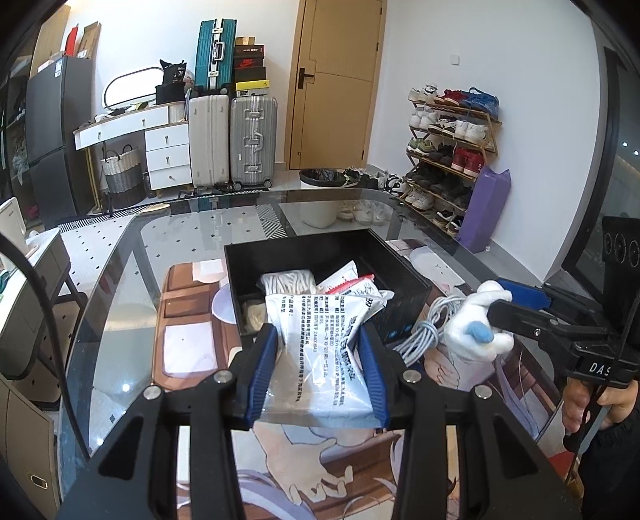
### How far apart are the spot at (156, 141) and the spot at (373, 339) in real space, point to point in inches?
77.1

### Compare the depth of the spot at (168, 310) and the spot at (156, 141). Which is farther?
spot at (156, 141)

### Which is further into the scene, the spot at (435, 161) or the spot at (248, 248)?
spot at (435, 161)

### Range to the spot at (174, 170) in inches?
60.0

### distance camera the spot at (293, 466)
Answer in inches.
5.5

